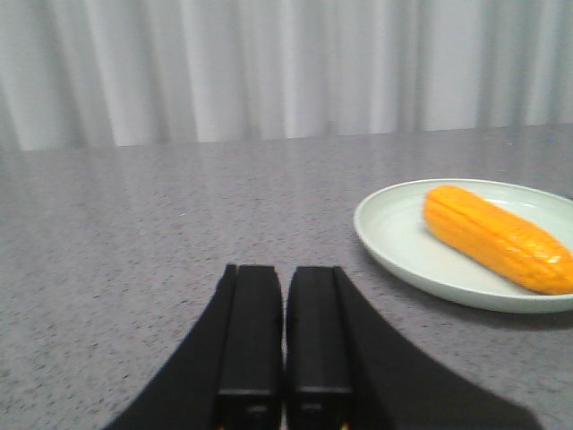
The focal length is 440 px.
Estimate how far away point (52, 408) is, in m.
0.234
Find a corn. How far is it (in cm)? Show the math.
Position in the image: (502, 241)
Opposite edges: (487, 266), (514, 215)
Span in the image = √((514 - 487)² + (266 - 215)²) = 58 px
Physical span ≈ 4.2 cm
Depth = focal length · physical span / span in the image = 440 · 4.2 / 58 = 31.9 cm
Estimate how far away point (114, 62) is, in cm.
66.7
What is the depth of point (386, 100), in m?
0.701
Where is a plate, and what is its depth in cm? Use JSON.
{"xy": [389, 223], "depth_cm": 39.9}
